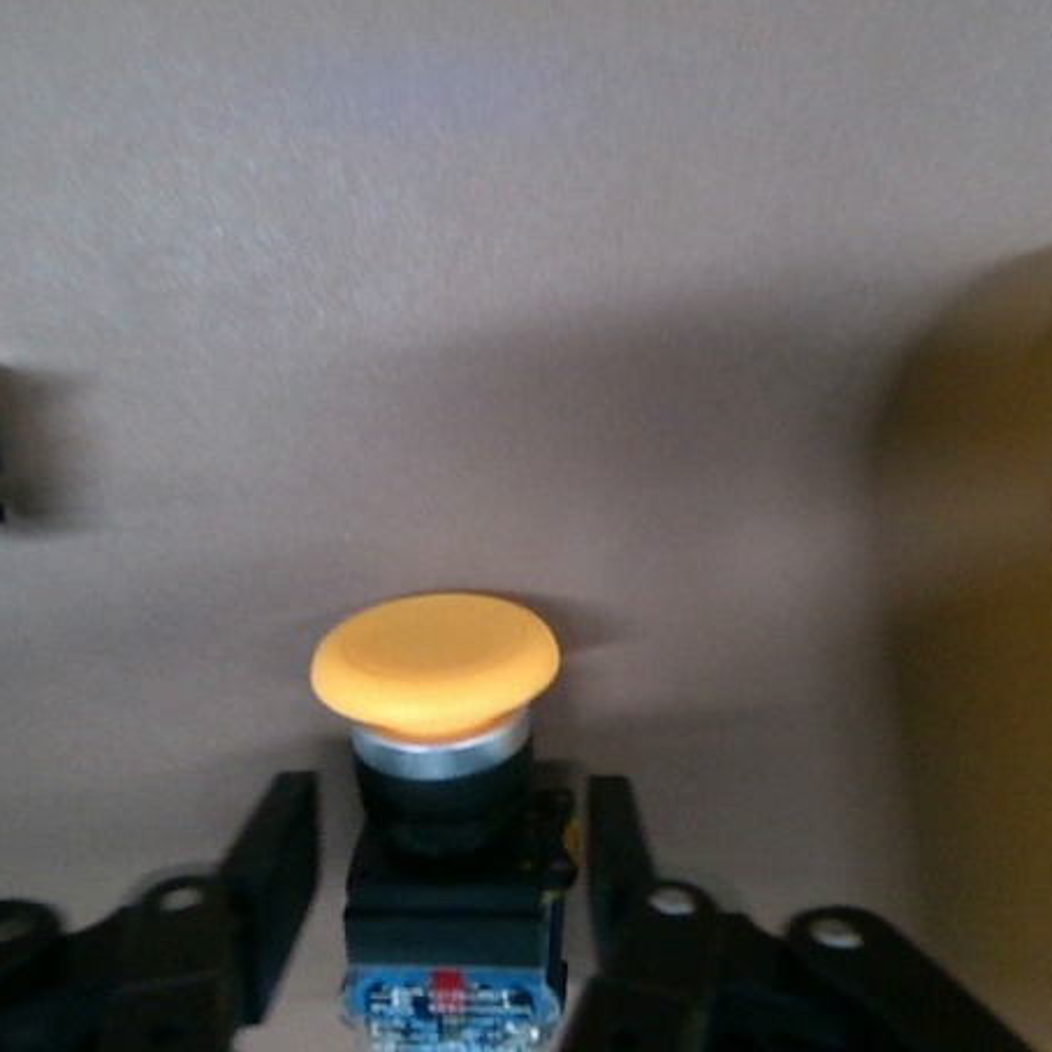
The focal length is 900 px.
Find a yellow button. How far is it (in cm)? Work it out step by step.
Position in the image: (436, 668)
Opposite edges: (311, 667), (557, 667)
Span in the image = 557 - 311 = 246 px
True span ≈ 3.9 cm
Depth = focal length * true span / span in the image = 900 * 3.9 / 246 = 14.3 cm
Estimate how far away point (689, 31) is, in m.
0.137
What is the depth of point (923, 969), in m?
0.101
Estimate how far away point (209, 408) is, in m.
0.155
